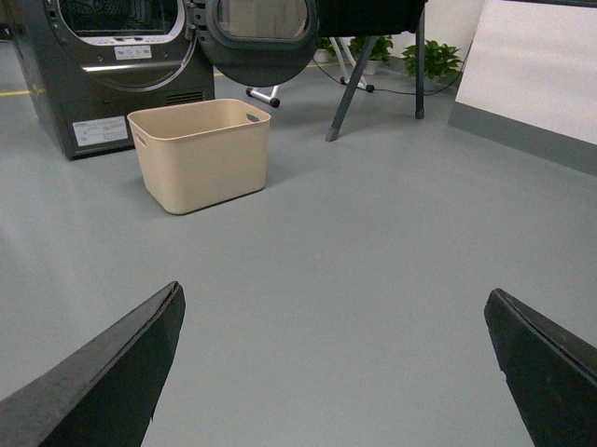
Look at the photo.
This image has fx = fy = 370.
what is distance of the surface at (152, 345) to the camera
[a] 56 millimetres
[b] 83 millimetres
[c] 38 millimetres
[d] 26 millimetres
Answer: b
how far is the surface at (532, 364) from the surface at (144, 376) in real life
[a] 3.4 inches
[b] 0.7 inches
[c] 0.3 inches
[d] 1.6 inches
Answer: a
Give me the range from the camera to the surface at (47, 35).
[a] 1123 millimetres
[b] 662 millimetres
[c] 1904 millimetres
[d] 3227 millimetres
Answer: a
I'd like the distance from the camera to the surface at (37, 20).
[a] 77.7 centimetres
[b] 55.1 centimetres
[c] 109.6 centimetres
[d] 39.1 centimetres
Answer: c
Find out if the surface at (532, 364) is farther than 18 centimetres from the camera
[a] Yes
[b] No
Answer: b
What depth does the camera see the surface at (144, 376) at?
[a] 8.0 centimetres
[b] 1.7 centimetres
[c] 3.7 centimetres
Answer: a
